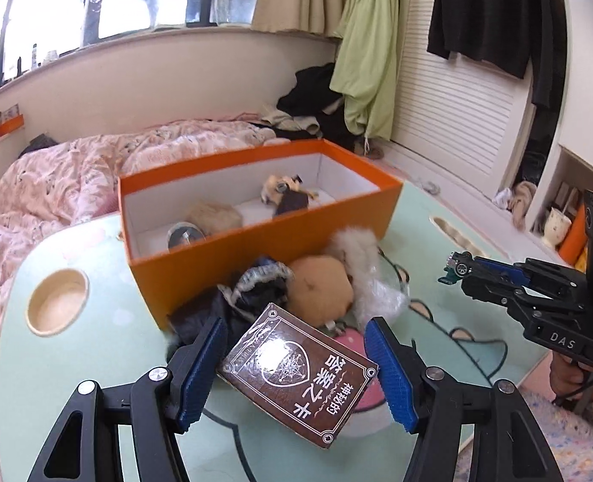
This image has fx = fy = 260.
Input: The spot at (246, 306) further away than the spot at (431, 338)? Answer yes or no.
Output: No
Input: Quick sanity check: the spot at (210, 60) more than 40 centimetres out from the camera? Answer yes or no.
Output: Yes
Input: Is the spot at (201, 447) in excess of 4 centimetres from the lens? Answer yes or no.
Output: Yes
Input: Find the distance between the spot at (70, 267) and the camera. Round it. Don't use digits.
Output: Nineteen centimetres
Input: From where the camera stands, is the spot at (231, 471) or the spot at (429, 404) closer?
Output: The spot at (429, 404)
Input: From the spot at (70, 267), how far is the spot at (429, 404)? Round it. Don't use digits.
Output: Thirty centimetres
